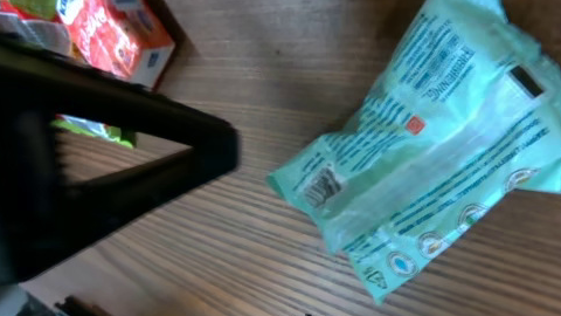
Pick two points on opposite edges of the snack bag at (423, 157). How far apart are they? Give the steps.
Physical span ≈ 10.6 cm
Edges: (323, 233), (552, 61)
Apparent span = √((552 − 323)² + (233 − 61)²) = 286 px
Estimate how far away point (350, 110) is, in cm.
17.6
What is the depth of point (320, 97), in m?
0.18
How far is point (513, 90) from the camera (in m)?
0.11
